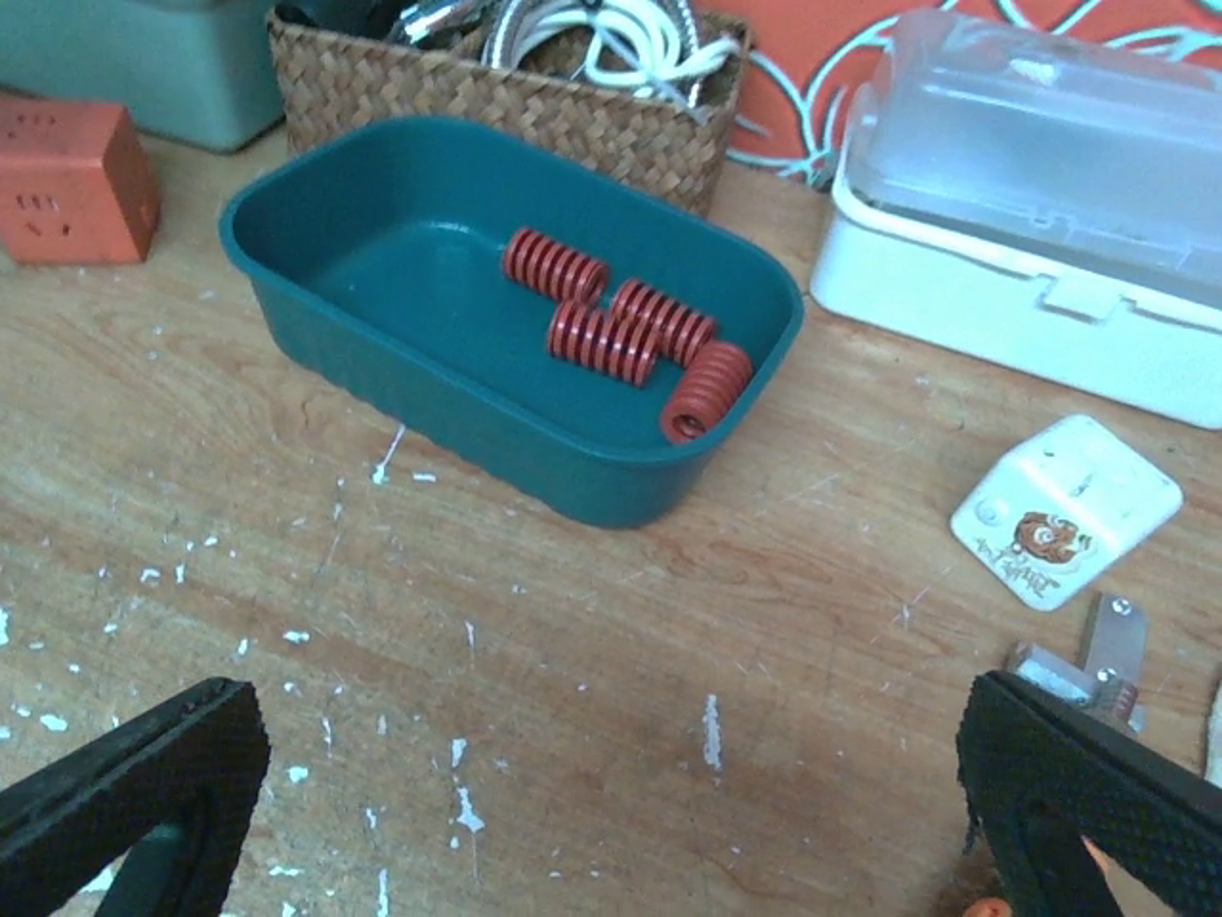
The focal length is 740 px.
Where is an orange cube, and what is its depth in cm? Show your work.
Position in the image: (79, 186)
Opposite edges: (80, 102), (80, 262)
Size in the image = 262 - 102 = 160 px
Actual size ≈ 7.7 cm
Distance = focal length × actual size / size in the image = 740 × 7.7 / 160 = 35.6 cm
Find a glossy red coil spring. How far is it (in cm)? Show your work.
Position in the image: (587, 339)
Opposite edges: (553, 323), (655, 360)
Size in the image = √((655 - 553)² + (360 - 323)²) = 109 px
Actual size ≈ 5.2 cm
Distance = focal length × actual size / size in the image = 740 × 5.2 / 109 = 35.3 cm
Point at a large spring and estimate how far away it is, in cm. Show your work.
Position in the image: (541, 262)
Opposite edges: (506, 247), (601, 291)
Size in the image = √((601 - 506)² + (291 - 247)²) = 105 px
Actual size ≈ 5.5 cm
Distance = focal length × actual size / size in the image = 740 × 5.5 / 105 = 38.8 cm
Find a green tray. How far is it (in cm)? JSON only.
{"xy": [367, 243], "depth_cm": 40.3}
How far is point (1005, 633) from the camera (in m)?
0.313
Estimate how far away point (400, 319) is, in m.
0.380
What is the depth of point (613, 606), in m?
0.296
